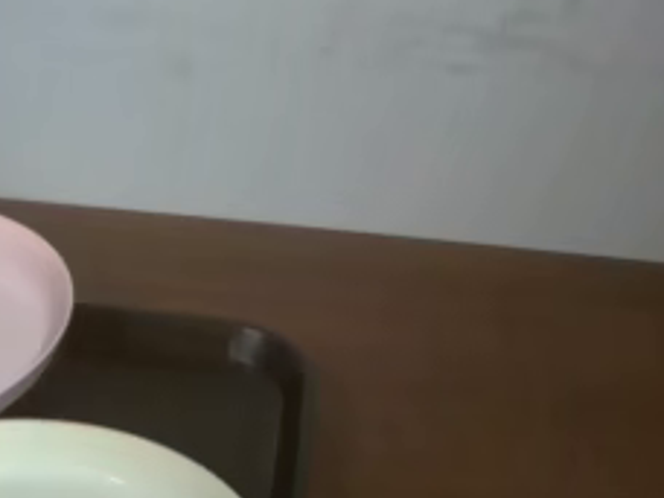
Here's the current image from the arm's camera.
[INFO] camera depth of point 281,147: 61.0 cm
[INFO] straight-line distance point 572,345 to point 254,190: 22.8 cm
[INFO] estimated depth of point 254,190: 62.2 cm
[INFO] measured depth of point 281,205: 62.7 cm
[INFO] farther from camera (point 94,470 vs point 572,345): point 572,345
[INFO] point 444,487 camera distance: 39.2 cm
